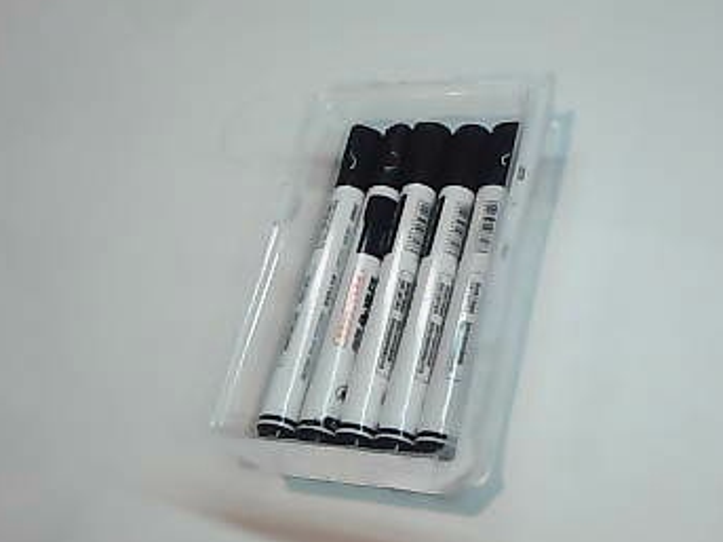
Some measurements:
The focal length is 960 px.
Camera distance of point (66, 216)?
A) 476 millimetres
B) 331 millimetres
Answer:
A
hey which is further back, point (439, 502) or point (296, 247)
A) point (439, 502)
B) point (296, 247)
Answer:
B
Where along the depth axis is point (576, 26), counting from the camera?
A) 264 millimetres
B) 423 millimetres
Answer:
B
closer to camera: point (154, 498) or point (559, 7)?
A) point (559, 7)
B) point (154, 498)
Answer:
B
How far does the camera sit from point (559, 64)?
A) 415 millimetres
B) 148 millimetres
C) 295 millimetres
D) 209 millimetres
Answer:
A
